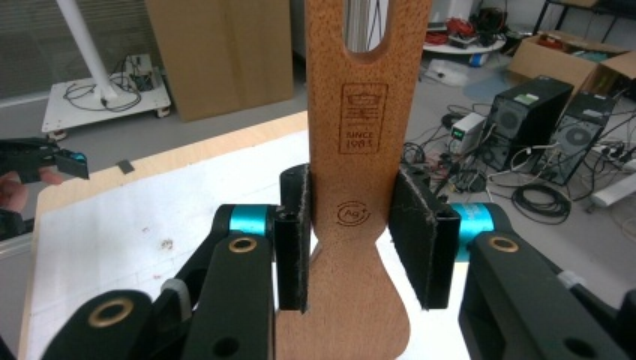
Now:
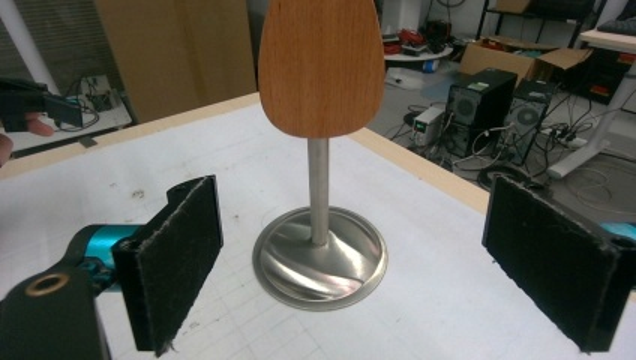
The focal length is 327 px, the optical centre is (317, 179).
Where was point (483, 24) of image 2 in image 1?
[544, 16]
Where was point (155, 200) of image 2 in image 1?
[182, 254]
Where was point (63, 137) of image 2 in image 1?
[107, 116]
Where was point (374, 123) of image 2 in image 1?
[409, 123]
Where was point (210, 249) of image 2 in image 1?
on the gripper
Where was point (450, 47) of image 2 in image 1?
[503, 40]
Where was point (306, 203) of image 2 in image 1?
hidden
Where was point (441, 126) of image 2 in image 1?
[480, 137]
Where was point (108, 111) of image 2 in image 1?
[149, 92]
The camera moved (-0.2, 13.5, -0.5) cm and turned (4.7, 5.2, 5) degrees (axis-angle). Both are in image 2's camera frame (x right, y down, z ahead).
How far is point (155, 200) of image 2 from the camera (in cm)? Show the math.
Same point in image 1: (182, 254)
Lens distortion: small
Corrected for the turn = (182, 254) rotated by (-4.7, -5.2, -5) degrees = (151, 301)
Parallax in y = 301 − 200 = 101 px
Pixels from centre = 301 − 179 = 122 px
Depth = (focal length × move down − pixels from centre × move ahead) / parallax = (327 × 13.5 − 122 × (-0.5)) / 101 = (4414.5 − (-61)) / 101 = 4475.5 / 101 = 44.3 cm
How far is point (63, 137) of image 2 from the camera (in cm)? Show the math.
Same point in image 1: (107, 116)
Lens distortion: small
Corrected for the turn = (107, 116) rotated by (-4.7, -5.2, -5) degrees = (61, 161)
Parallax in y = 161 − 137 = 24 px
Pixels from centre = 161 − 179 = -18 px
Depth = (focal length × move down − pixels from centre × move ahead) / parallax = (327 × 13.5 − (-18) × (-0.5)) / 24 = (4414.5 − 9) / 24 = 4405.5 / 24 = 183.6 cm
